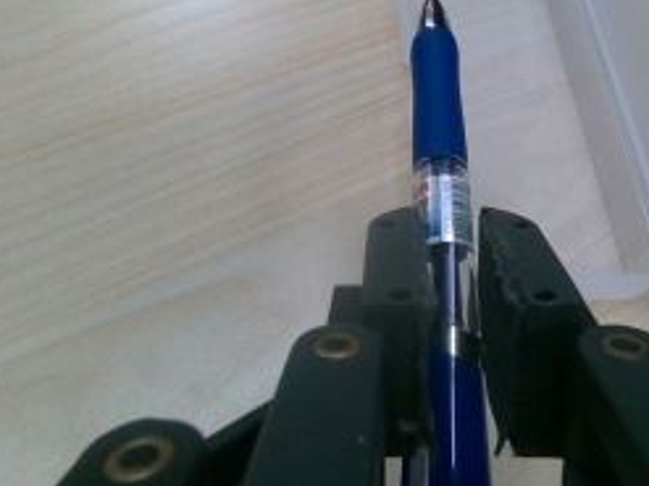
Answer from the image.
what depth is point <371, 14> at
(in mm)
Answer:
The depth is 223 mm.
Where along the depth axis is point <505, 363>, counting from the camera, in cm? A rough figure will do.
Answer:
Roughly 8 cm.
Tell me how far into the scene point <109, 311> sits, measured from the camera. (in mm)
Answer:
Maybe 161 mm.
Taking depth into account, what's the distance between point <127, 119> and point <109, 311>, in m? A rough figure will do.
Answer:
About 0.07 m.
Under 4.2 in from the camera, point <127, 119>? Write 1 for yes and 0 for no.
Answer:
0
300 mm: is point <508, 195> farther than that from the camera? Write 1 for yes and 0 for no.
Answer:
0
